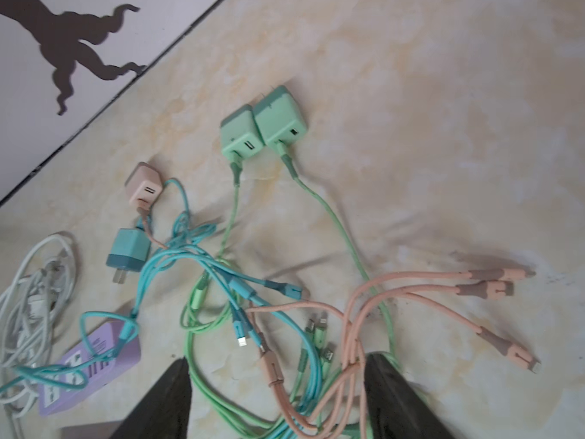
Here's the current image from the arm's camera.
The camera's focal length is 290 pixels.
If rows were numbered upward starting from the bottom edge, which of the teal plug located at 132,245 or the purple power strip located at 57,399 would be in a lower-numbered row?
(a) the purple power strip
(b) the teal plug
a
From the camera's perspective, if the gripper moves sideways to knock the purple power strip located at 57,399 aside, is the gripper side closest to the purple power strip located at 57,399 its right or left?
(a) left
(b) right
a
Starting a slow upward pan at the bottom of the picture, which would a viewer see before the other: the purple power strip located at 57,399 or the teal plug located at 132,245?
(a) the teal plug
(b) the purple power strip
b
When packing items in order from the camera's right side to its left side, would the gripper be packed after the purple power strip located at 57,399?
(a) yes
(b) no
b
